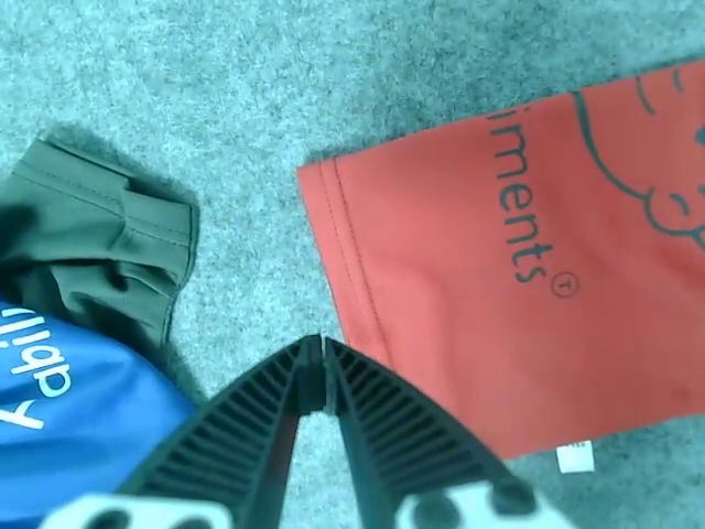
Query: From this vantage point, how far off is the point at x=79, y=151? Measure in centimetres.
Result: approximately 20.5 centimetres
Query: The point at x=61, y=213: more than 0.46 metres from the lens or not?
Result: no
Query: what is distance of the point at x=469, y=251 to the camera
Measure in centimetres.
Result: approximately 21.4 centimetres
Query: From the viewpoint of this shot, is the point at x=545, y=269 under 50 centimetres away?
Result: yes
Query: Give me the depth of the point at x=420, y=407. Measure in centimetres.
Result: approximately 9.9 centimetres
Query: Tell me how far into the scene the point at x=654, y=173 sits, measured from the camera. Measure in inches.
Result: approximately 8.0 inches
